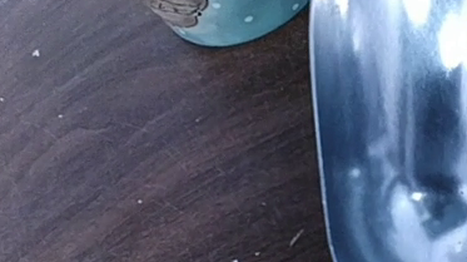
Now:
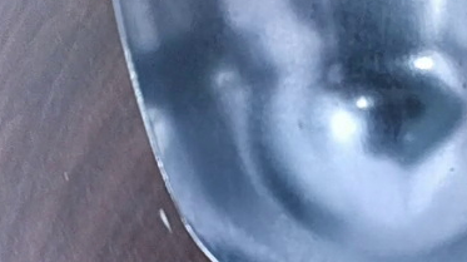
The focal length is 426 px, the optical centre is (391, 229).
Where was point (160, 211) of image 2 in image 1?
[233, 257]
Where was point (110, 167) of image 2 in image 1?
[194, 210]
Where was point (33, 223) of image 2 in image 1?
[80, 226]
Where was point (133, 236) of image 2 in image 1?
out of view
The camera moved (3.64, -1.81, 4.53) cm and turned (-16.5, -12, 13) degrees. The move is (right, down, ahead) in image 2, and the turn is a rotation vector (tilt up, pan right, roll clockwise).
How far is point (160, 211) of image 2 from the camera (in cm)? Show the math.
Same point in image 1: (233, 257)
Lens distortion: too large to triangulate
Depth ≈ 10.2 cm
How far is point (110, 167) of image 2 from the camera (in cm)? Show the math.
Same point in image 1: (194, 210)
Lens distortion: too large to triangulate
Depth ≈ 10.4 cm
